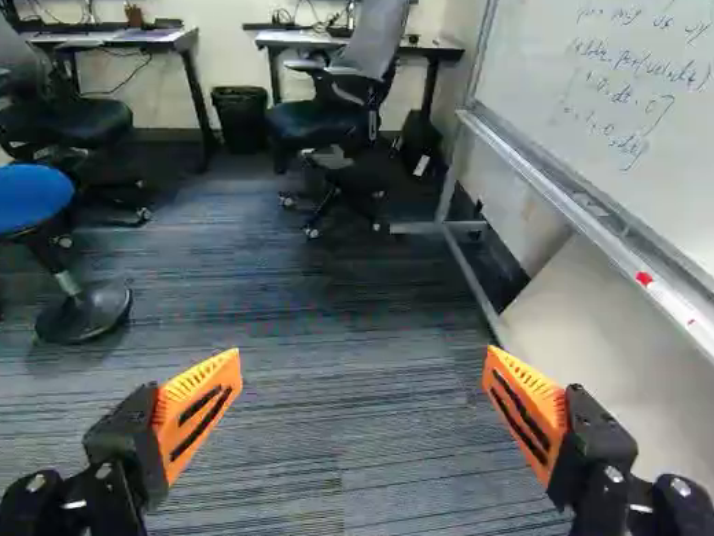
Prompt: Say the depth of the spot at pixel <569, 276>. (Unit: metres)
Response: 1.025 metres.

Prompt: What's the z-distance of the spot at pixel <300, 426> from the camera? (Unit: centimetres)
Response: 99.6 centimetres.

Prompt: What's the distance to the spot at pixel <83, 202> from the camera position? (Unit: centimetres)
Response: 184.5 centimetres.

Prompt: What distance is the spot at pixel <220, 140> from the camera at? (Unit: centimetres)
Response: 261.8 centimetres.

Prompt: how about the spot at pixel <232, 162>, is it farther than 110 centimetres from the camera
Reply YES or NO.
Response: YES.

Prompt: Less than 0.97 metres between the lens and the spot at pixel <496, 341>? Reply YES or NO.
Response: NO.

